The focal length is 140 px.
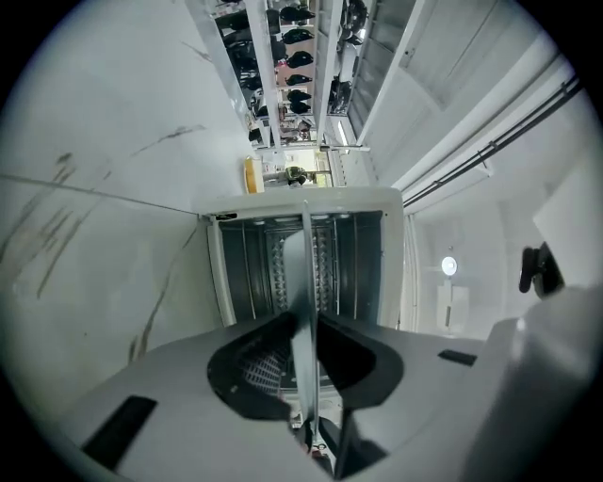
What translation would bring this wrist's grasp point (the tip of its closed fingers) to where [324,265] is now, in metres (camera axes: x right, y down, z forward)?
(0.037, -0.012, 0.150)

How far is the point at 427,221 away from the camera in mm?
3820

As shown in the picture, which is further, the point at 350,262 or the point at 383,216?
the point at 350,262

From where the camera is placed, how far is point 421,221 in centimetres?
406.4

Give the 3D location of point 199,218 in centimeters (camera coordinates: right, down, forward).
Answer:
(-14.8, -3.7, 18.3)

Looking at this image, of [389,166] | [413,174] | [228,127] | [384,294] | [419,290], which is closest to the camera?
[384,294]

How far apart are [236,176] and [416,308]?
19.070ft

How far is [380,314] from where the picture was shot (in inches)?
7.28

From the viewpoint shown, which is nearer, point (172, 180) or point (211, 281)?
point (172, 180)

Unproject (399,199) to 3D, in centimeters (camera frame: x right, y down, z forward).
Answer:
(13.5, -6.1, 16.7)

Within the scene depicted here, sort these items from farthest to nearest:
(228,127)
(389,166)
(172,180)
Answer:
(389,166)
(228,127)
(172,180)

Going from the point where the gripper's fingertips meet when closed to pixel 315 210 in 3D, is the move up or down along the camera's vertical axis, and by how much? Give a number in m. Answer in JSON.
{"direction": "up", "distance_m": 0.096}

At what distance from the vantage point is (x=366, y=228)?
0.651 feet

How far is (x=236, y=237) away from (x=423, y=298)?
230.38 inches

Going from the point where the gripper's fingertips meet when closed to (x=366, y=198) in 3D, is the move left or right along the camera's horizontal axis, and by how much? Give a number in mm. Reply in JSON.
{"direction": "right", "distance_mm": 78}

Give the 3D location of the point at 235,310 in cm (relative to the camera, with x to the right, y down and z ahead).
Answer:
(-10.5, 10.8, 20.7)

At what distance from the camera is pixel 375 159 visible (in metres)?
2.743

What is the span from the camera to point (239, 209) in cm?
17.5

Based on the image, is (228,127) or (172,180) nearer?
(172,180)

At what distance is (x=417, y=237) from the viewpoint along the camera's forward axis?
4.101 meters

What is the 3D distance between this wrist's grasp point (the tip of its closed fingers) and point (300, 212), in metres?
0.115

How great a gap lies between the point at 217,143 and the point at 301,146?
143.8 cm

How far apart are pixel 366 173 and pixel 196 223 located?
3.518 m

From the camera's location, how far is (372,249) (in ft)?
0.631

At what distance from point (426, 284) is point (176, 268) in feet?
19.385

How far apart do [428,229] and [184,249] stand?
603.1 cm

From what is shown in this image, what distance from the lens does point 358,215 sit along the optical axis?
19.5 cm
